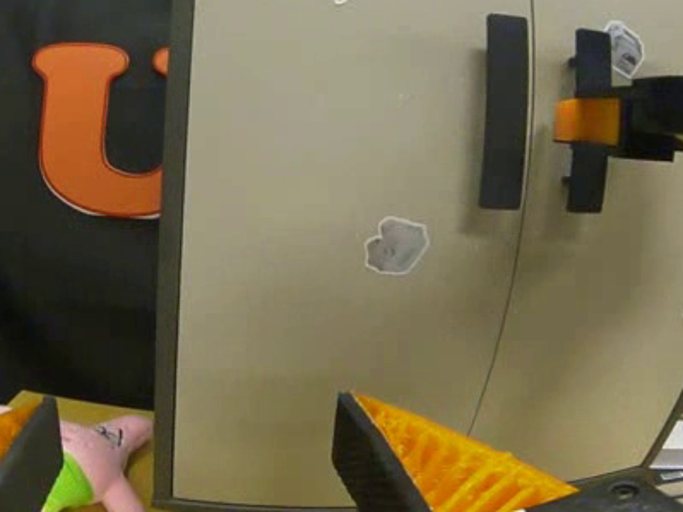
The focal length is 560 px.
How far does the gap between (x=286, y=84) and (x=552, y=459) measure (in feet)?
1.517

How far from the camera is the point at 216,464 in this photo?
43.4cm

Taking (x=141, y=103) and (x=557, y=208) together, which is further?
(x=141, y=103)

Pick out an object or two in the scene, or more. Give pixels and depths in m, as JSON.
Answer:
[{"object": "closed shoe cabinet", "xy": [322, 110], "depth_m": 0.366}]

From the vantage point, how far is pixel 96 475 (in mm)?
500

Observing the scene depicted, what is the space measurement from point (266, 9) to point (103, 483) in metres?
0.543

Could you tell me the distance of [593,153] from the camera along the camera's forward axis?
364 mm

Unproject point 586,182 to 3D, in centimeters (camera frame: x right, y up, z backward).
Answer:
(18.1, 5.2, -37.0)

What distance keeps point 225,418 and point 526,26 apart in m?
0.402

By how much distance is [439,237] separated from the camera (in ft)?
1.324

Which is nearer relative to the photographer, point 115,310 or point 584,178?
point 584,178

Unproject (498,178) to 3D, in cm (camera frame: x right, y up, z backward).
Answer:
(11.0, 5.6, -36.5)

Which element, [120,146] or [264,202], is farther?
[120,146]

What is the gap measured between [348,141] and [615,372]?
35.5 cm

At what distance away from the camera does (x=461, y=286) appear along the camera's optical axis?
0.417 metres

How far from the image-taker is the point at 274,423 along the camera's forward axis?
427 mm

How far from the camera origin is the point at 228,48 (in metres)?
0.344

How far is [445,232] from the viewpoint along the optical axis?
0.403m
